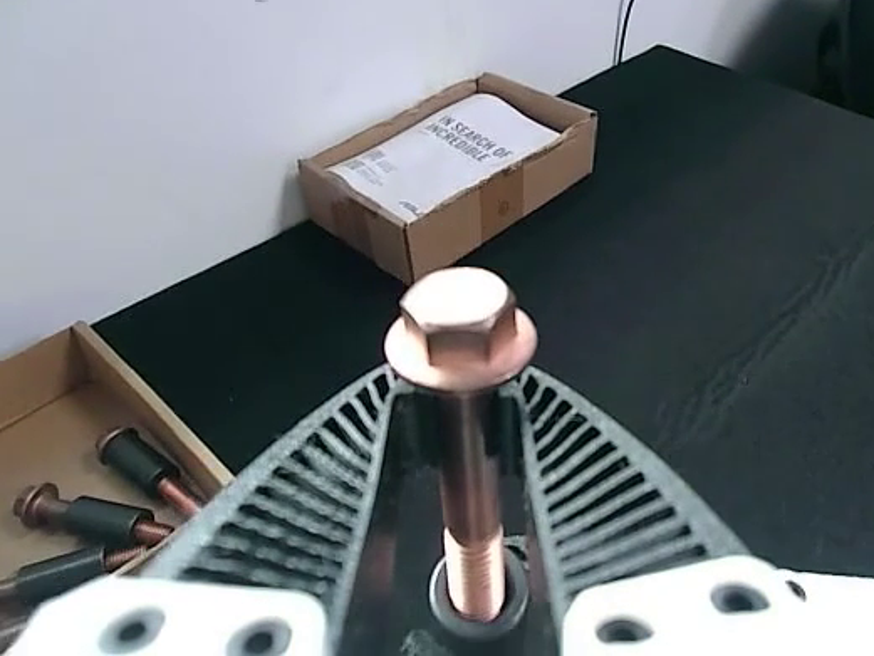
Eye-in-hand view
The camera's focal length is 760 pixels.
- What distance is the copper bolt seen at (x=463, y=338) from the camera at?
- 11.2 cm
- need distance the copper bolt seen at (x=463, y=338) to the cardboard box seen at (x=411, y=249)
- 33.2 cm
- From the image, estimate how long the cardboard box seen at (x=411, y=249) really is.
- 19.2 cm
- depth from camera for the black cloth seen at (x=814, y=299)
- 48.3 cm
